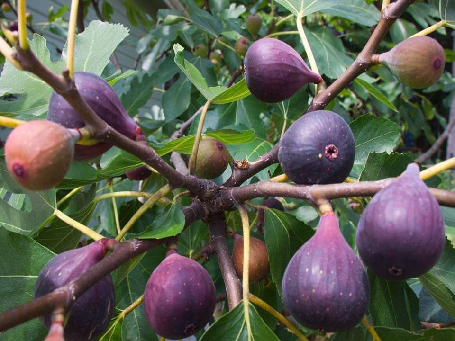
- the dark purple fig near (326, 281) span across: 0.047 meters
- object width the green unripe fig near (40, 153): 0.036 meters
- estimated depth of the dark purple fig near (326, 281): 0.338 meters
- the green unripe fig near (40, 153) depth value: 0.308 meters
